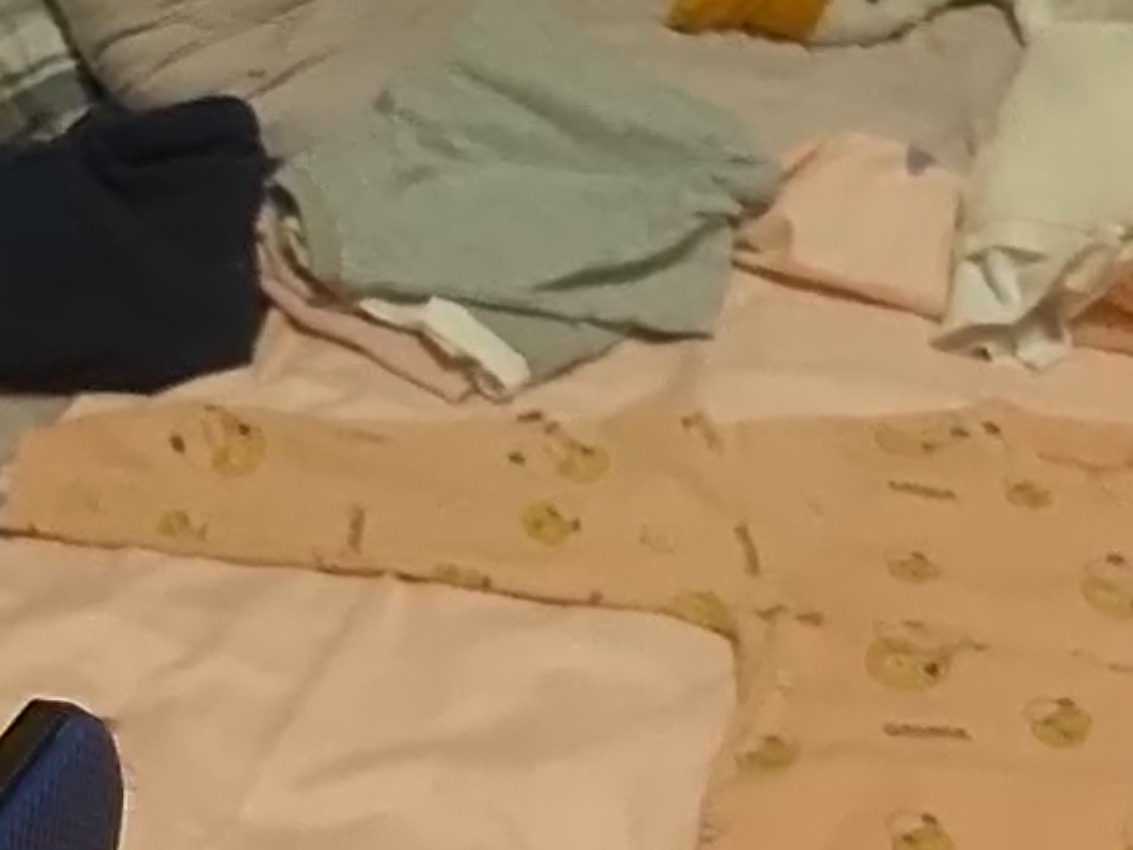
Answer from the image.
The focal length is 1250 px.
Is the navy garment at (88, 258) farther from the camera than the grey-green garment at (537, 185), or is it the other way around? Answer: grey-green garment
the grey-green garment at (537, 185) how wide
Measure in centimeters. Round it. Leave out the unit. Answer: 26
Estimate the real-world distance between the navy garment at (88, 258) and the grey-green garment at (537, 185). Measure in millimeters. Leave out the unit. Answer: 267
